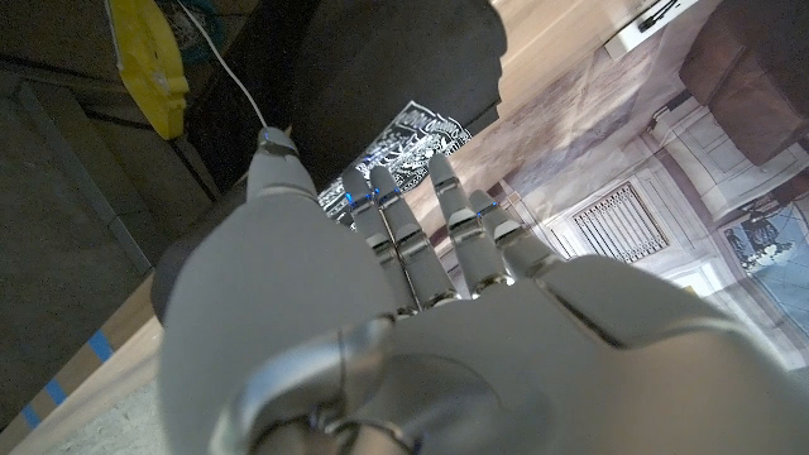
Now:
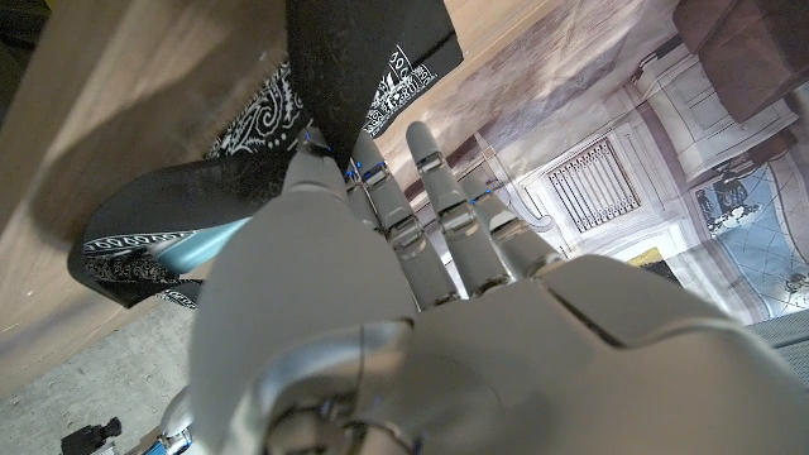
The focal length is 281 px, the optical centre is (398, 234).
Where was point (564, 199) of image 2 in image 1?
[591, 240]
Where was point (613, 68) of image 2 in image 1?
[628, 120]
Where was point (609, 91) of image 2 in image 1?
[627, 140]
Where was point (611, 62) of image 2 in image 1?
[625, 115]
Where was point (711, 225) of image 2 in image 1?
[744, 263]
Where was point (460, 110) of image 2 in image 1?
[485, 160]
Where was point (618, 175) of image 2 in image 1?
[644, 216]
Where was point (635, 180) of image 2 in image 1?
[661, 220]
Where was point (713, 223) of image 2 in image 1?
[747, 260]
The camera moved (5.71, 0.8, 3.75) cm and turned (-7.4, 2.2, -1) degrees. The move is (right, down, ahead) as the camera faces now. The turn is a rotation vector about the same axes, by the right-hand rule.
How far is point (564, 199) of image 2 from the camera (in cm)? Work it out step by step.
Match in image 1: (591, 240)
Lens distortion: small
With the camera's turn undone = (591, 240) rotated by (7.4, -2.2, 1) degrees = (577, 207)
Parallax in x = 577 - 564 = 13 px
Pixels from centre = 577 - 398 = 179 px
Depth = (focal length * move right - pixels from centre * move ahead) / parallax = (281 * 5.71 - 179 * 3.75) / 13 = (1604.51 - 671.25) / 13 = 933.26 / 13 = 71.8 cm
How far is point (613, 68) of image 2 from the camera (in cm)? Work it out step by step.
Match in image 1: (628, 120)
Lens distortion: small, but non-square pixels can throw off triangulation
Depth ≈ 62.3 cm
